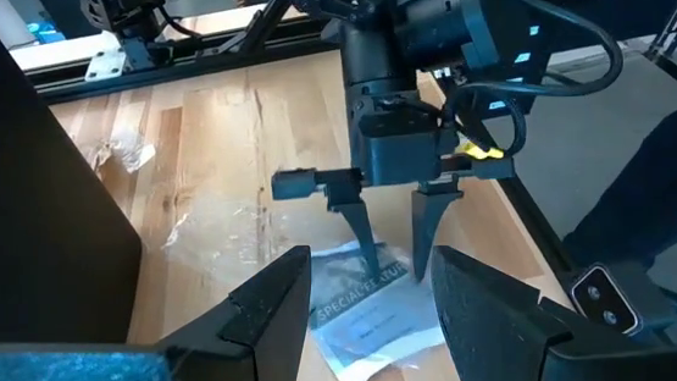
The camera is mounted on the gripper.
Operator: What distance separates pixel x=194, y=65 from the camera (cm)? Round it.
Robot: 53
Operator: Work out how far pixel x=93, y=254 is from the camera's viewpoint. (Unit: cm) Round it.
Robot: 28
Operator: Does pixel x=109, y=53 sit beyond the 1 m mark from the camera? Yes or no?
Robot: no
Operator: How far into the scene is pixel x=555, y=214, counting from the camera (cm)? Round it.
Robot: 126
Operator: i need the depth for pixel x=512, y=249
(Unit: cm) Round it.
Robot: 33
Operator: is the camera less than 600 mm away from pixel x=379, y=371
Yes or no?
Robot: yes
